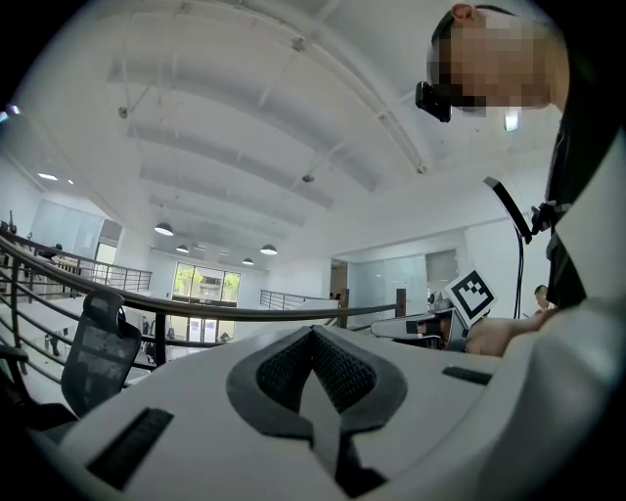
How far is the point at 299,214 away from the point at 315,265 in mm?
1941

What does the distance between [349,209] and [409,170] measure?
1.802 meters

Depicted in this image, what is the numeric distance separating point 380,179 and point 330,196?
1518mm

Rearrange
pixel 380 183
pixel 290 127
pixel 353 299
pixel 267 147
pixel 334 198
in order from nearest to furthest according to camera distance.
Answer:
pixel 290 127 → pixel 267 147 → pixel 380 183 → pixel 334 198 → pixel 353 299

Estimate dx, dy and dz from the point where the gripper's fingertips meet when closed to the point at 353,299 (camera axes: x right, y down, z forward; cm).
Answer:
(158.6, 179.4, 543.4)

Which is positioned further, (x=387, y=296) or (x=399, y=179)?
(x=387, y=296)

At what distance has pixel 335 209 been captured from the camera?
4.418m

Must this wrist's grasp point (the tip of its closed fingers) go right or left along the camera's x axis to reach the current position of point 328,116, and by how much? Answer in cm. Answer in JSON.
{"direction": "right", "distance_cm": 24.1}

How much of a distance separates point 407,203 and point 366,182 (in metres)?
1.050

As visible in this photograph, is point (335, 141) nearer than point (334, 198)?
Yes

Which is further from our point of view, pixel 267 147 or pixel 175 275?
pixel 175 275

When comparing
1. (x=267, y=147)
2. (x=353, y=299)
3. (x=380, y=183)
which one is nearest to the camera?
(x=267, y=147)

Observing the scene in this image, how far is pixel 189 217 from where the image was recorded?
15.788ft

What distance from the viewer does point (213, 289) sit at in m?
6.754

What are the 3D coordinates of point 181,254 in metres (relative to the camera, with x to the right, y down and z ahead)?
(-6.290, 0.097, 5.731)

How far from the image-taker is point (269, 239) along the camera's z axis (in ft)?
21.554

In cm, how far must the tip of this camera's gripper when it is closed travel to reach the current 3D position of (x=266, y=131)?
333.3

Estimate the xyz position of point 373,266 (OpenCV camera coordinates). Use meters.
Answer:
(2.230, 0.512, 5.242)

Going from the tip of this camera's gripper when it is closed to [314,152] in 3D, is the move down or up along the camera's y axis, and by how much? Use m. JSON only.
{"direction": "up", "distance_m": 2.151}

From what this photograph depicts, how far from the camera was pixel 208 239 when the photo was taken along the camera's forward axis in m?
6.166

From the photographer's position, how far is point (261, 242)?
22.576 feet

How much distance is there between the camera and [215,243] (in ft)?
20.722

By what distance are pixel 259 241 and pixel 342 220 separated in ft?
14.116

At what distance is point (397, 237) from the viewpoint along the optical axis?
9.224 ft

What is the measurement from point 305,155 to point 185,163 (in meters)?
3.124

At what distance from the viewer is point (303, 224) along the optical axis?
220.44 inches

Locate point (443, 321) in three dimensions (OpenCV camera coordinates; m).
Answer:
(0.180, 0.095, 0.154)
